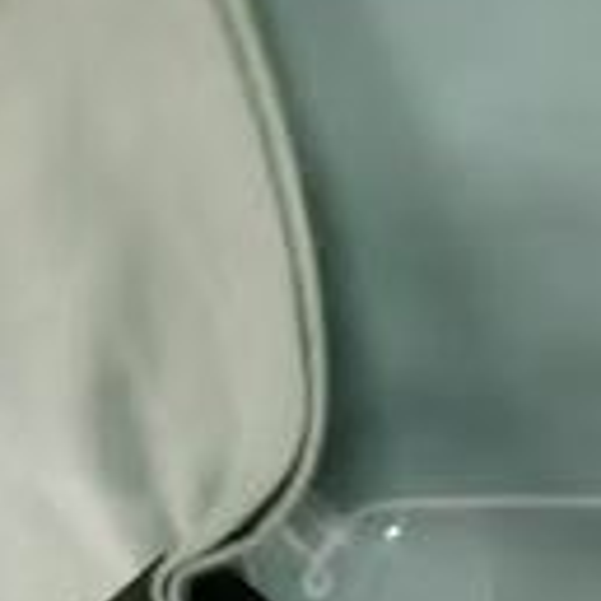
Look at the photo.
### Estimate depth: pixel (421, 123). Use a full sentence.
Pixel (421, 123) lies at roughly 0.134 meters from the camera.

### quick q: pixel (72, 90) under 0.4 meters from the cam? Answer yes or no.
yes

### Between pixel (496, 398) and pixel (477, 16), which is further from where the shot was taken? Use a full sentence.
Between pixel (496, 398) and pixel (477, 16), the one that lies farther from the camera is pixel (496, 398).

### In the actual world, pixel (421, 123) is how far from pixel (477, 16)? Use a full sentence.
The real-world distance between pixel (421, 123) and pixel (477, 16) is approximately 0.015 meters.

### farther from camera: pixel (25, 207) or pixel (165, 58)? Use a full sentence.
Comparing pixel (25, 207) with pixel (165, 58), the object at greater depth is pixel (25, 207).

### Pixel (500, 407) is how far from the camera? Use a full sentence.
The depth of pixel (500, 407) is 0.148 meters.

